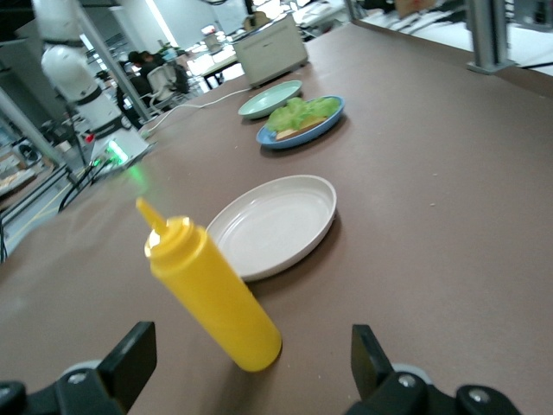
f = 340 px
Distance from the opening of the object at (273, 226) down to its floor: 2.2 centimetres
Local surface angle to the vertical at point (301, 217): 88°
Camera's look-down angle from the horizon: 29°
